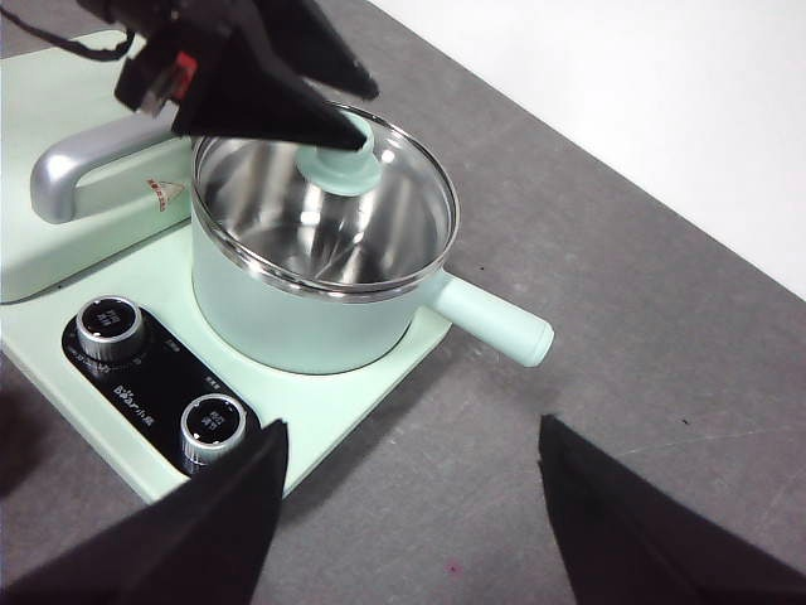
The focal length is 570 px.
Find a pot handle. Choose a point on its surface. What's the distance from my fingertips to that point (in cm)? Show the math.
Where the fingertips would meet: at (417, 437), depth ≈ 12.3 cm
Pot handle: at (494, 320), depth ≈ 35.2 cm
Ahead = object depth − fingertip depth = 35.2 − 12.3 = 22.9 cm
Right of the fingertips ≈ 4.9 cm
Down from the fingertips ≈ -1.7 cm
Total distance = √(ahead² + right² + down²) = √(22.9² + 4.9² + (-1.7)²) = 23.5 cm
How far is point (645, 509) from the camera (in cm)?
8.3
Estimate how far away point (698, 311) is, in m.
0.61
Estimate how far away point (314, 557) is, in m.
0.35
